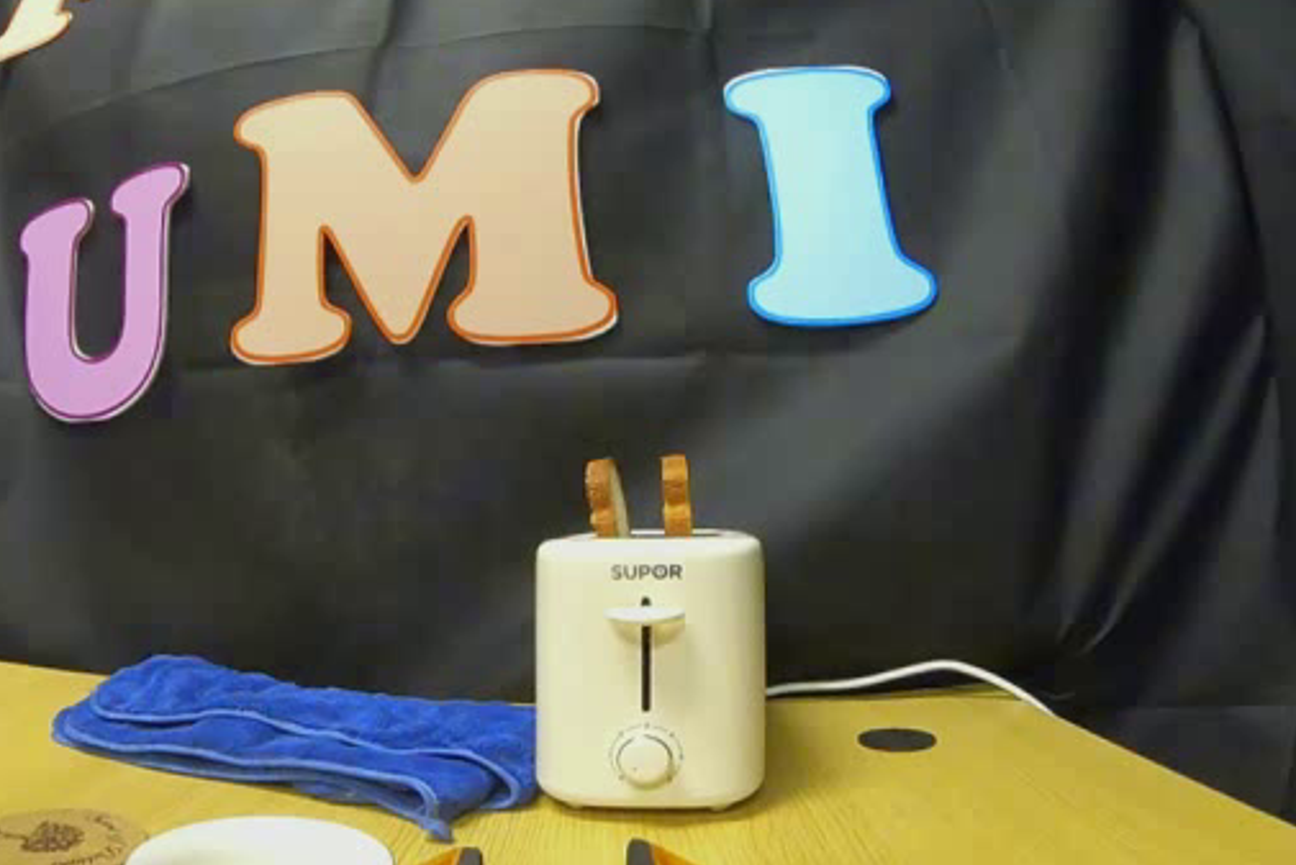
Query: Is the white toaster small enough across to fit a 10 inches opening? (yes/no)
Result: Yes.
Query: Is the blue towel nearer the camera than the round coaster located at (55, 843), or is it the reverse?
Result: round coaster
Query: The blue towel located at (429, 758) is how far from the round coaster located at (55, 843) (inches)? Just the number.
Result: 9.1
Query: What's the camera depth reading for the white toaster (inches)? Just the number.
Result: 17.3
